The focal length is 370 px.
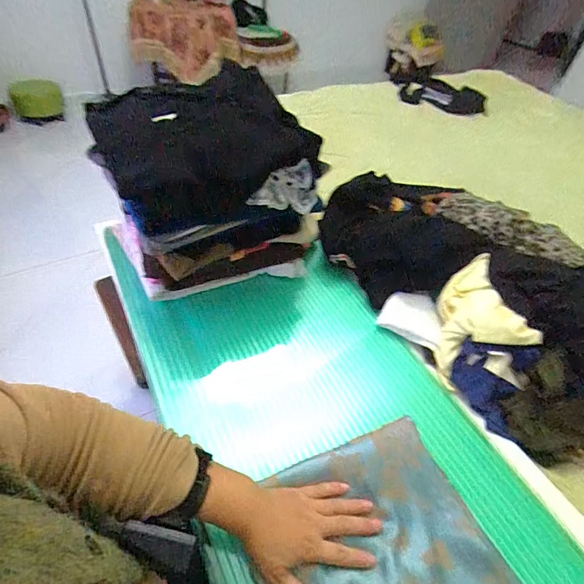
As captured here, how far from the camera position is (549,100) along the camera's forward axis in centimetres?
134.2

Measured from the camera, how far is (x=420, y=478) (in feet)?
1.548

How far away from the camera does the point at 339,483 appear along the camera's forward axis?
18.24 inches

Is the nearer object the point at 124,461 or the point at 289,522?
the point at 124,461

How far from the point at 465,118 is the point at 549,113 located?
0.279 meters

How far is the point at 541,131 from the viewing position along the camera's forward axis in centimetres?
129.9

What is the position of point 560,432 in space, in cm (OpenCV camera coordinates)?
(39.8, 20.8, 54.7)

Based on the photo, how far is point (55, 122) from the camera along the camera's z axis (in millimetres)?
1746

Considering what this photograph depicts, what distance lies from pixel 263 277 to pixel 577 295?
53.4 cm

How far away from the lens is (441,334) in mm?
622

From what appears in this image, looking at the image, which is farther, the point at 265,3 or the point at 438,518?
the point at 265,3

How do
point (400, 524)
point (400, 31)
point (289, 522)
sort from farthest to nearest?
point (400, 31), point (400, 524), point (289, 522)

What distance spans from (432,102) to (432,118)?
66 millimetres

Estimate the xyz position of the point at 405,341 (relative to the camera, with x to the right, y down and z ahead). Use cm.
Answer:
(19.9, 8.8, 64.7)

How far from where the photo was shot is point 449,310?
63.7 centimetres

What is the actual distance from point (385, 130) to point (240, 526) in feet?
4.660

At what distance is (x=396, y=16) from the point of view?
219.0 centimetres

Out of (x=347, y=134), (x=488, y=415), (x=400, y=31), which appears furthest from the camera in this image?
(x=400, y=31)

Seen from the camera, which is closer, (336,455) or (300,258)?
(336,455)

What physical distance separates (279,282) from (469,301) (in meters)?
0.347

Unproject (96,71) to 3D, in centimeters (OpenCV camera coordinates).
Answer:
(-78.1, -87.9, 147.5)

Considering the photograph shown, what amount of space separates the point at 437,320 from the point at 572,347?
0.194m

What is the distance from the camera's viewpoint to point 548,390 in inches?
22.01
